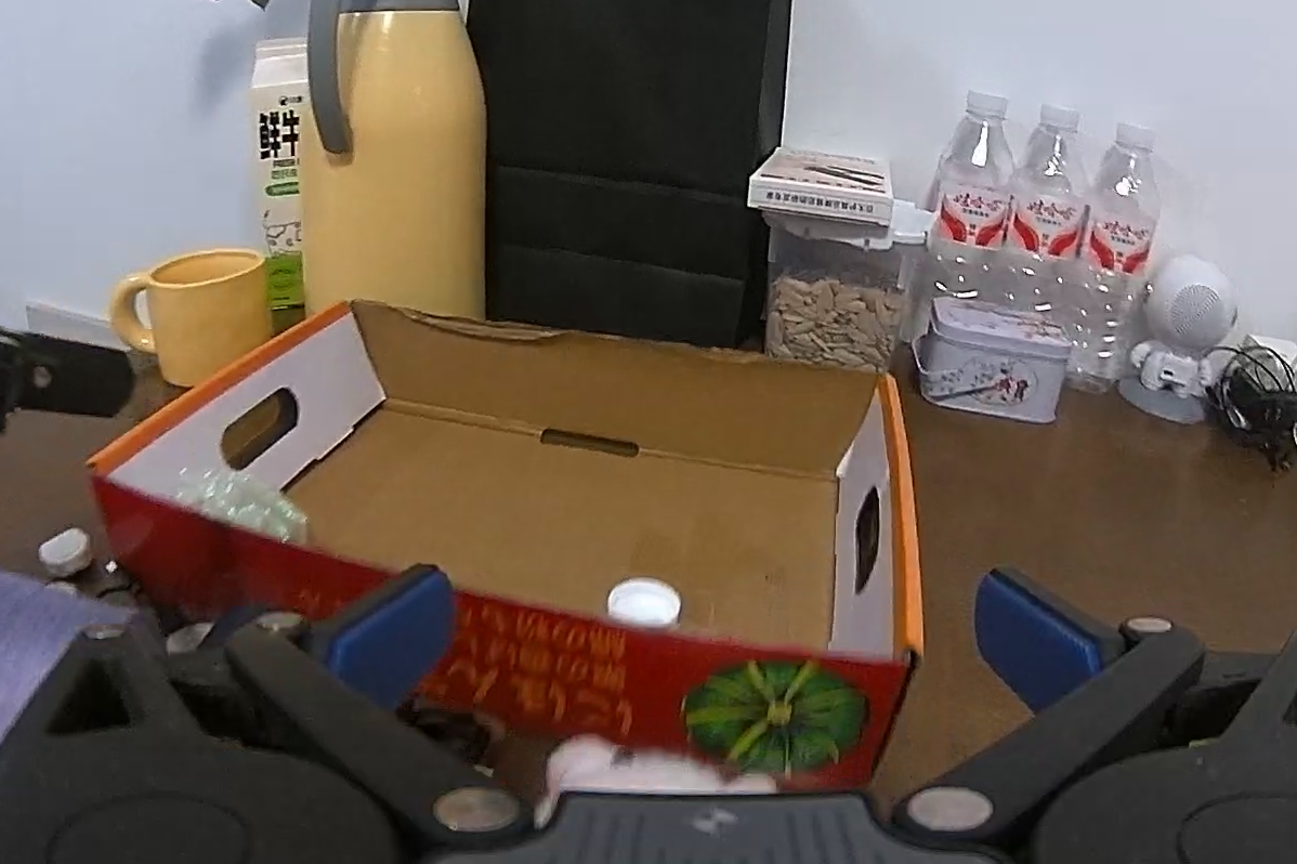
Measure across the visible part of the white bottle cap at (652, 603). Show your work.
True size ≈ 3.1 cm
Edge pixels: (607, 599), (681, 606)
Size in the image = √((681 - 607)² + (606 - 599)²) = 74 px
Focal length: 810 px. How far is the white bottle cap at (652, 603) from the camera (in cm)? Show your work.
Distance from the camera = focal length × true size / size in the image = 810 × 3.1 / 74 = 33.9 cm
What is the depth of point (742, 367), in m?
0.437
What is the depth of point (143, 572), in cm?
27.1
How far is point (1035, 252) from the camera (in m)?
0.596
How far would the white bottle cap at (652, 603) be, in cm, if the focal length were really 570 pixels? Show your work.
Distance from the camera = focal length × true size / size in the image = 570 × 3.1 / 74 = 23.9 cm
